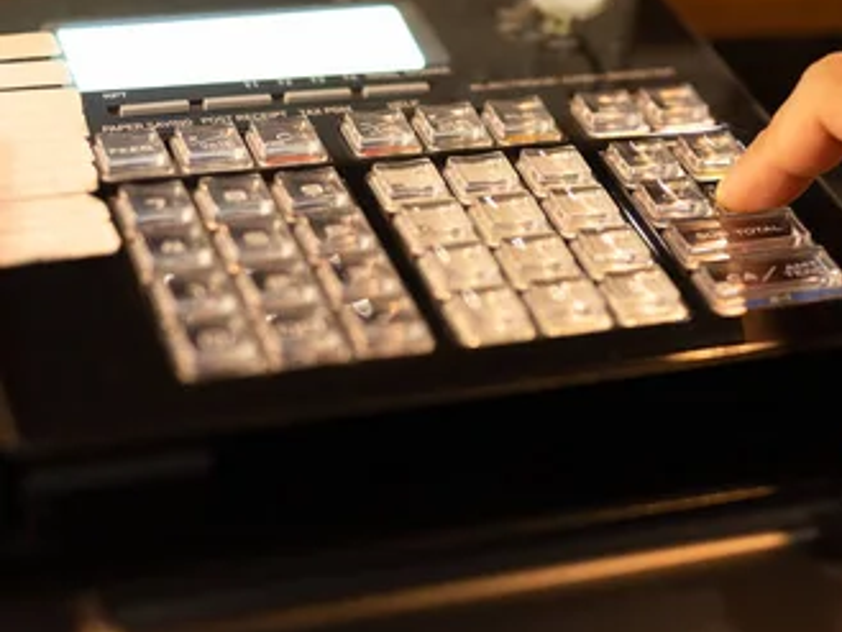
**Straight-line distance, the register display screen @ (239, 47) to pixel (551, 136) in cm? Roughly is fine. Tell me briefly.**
Somewhere around 11 centimetres.

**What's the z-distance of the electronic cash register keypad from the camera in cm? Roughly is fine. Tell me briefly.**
Roughly 77 centimetres from the viewpoint.

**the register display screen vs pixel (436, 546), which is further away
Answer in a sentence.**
The register display screen is the farther one.

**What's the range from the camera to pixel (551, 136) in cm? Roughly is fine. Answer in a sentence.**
It's 83 centimetres away.

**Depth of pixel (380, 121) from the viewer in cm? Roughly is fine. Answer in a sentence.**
I'd say 82 centimetres.

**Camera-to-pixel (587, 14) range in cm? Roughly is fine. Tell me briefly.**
About 93 centimetres from the camera.

